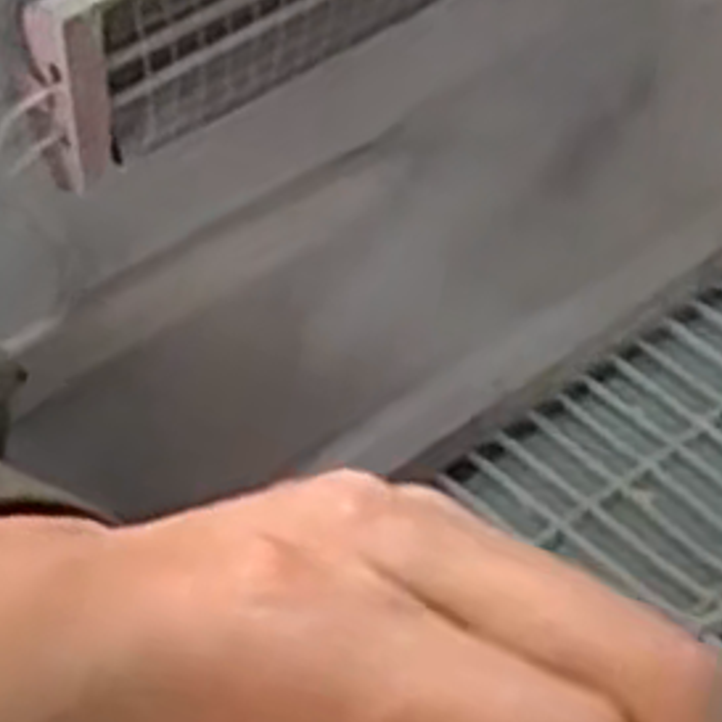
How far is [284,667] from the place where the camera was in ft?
0.683

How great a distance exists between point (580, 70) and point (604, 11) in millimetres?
61

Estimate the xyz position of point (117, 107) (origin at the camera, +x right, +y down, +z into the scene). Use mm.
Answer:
(-177, -187, 1321)

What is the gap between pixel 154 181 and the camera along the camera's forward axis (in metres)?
1.405

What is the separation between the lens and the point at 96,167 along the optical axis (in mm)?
1355

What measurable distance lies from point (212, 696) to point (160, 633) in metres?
0.012

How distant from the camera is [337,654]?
0.683ft

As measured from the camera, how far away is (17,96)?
130.9cm

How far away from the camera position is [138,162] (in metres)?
1.378

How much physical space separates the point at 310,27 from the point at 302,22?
0.046 feet

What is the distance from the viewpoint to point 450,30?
1.545 metres

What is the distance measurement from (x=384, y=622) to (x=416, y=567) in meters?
0.011

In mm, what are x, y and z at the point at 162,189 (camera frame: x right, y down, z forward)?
(-156, -136, 1418)

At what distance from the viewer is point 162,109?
135.1 centimetres

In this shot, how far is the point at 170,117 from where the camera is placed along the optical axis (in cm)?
136.5

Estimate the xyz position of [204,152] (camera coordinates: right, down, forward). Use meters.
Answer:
(-0.123, -0.166, 1.422)
